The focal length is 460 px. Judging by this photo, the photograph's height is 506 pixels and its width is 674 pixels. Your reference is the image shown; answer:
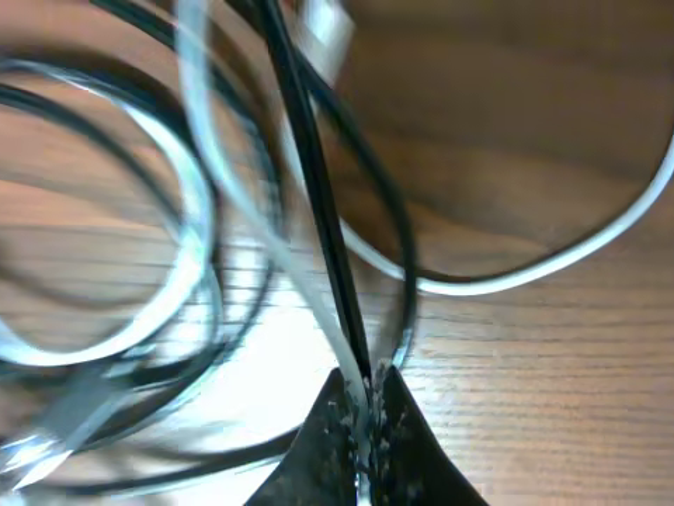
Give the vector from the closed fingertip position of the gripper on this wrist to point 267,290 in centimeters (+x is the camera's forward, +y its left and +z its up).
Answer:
(3.1, 2.2, 2.4)

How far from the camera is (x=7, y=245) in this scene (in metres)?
0.127

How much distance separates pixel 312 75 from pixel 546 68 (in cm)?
5.7

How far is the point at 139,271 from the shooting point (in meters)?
0.127

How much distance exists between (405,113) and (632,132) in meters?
0.057

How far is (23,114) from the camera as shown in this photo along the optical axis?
11.9 cm

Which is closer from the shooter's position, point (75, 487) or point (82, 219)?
point (82, 219)

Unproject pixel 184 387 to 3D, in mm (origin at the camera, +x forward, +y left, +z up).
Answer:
(134, 44, -39)

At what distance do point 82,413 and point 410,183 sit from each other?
0.387 ft

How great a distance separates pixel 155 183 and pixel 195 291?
3.1 centimetres

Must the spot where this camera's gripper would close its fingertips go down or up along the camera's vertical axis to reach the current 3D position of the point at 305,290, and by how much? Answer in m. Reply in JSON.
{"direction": "up", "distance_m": 0.024}

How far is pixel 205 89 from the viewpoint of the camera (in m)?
0.114

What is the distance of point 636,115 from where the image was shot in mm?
109

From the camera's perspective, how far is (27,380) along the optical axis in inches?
5.40

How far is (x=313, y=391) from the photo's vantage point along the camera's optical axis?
0.132 meters

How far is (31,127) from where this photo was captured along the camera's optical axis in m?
0.119

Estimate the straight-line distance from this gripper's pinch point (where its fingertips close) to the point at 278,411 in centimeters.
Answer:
4.6

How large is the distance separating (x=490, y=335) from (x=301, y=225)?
0.060 meters

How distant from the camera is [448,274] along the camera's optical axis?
0.122 m

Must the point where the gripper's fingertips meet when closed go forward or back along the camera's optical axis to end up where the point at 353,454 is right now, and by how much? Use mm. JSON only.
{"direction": "back", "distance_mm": 32}

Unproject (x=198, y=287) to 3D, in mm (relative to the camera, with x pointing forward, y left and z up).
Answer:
(127, 38, -9)

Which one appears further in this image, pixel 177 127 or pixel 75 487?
pixel 75 487

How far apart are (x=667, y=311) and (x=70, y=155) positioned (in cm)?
16.5

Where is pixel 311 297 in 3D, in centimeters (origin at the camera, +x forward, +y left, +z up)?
(12.5, 0.7, -1.2)

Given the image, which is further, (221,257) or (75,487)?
(75,487)
